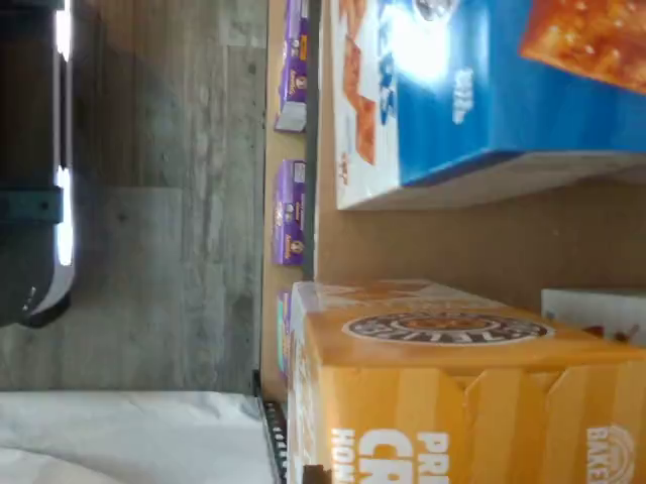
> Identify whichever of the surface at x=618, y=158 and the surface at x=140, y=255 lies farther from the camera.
The surface at x=140, y=255.
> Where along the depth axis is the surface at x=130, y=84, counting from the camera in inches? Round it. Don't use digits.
Forty-one inches.
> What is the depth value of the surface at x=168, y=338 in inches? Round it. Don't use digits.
Forty-one inches.
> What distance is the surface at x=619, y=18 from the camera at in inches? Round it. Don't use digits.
Five inches.
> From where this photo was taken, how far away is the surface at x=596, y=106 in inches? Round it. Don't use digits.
Six inches.
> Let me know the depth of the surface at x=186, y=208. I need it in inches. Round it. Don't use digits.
Forty-one inches.
